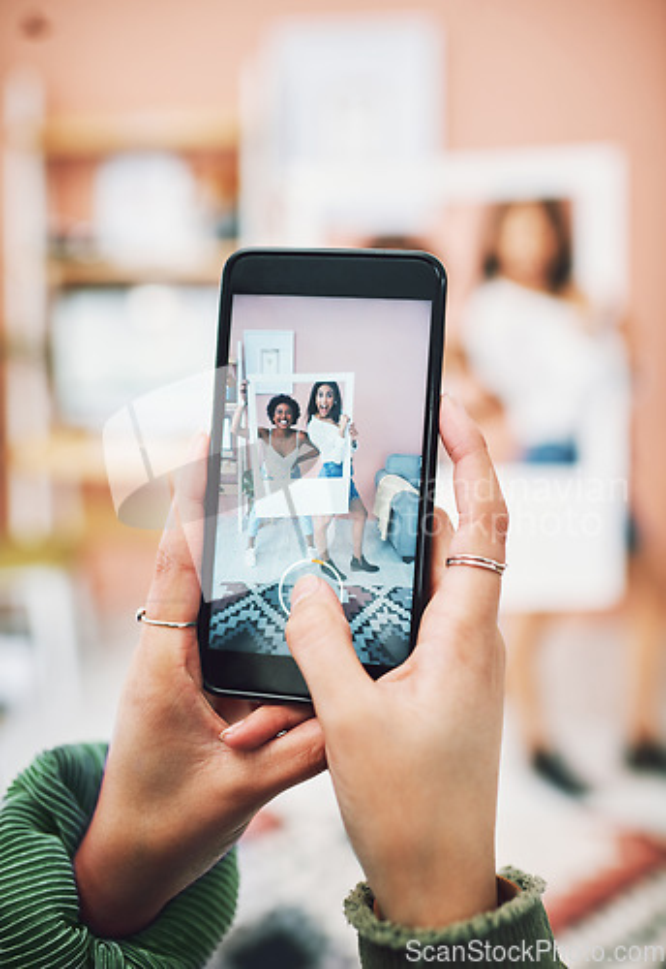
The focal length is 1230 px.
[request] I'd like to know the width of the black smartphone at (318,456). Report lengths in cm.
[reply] 7 centimetres
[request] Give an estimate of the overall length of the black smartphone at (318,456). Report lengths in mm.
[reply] 142 millimetres
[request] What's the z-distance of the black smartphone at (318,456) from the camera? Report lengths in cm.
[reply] 38 centimetres
